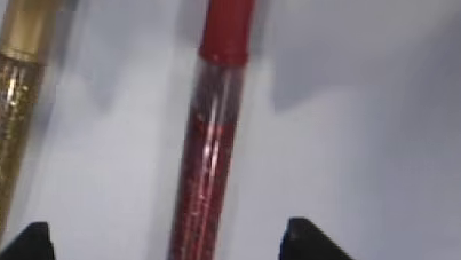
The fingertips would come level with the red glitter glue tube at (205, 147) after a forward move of 4.1 cm.
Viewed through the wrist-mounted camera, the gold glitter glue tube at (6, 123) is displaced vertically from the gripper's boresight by 0.6 cm up.
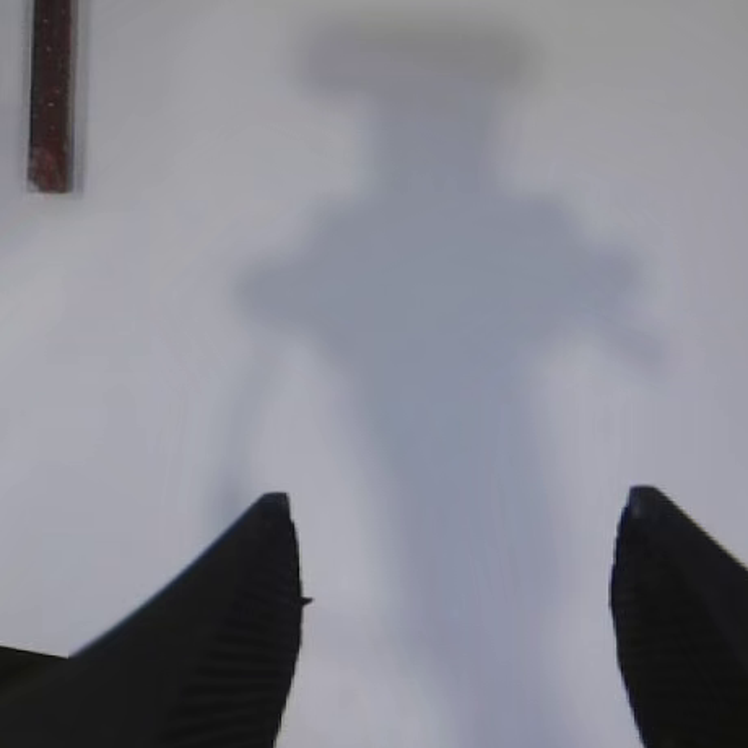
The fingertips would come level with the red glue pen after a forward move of 24.2 cm.
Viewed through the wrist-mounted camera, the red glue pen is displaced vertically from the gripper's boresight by 3.5 cm up.
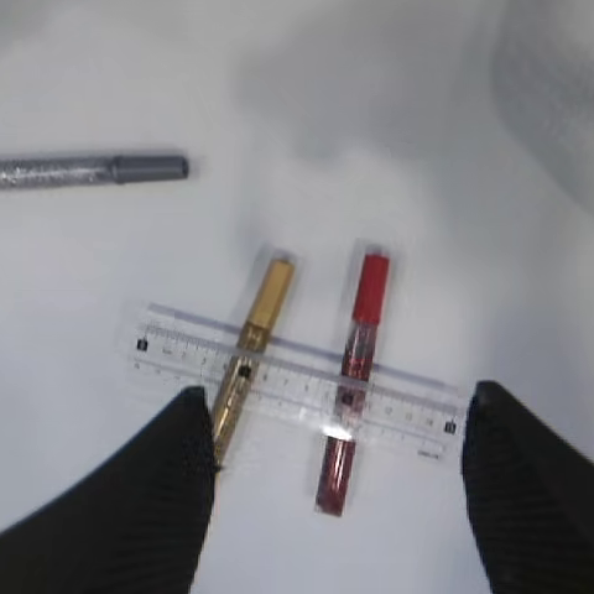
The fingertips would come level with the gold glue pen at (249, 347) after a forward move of 15.3 cm.
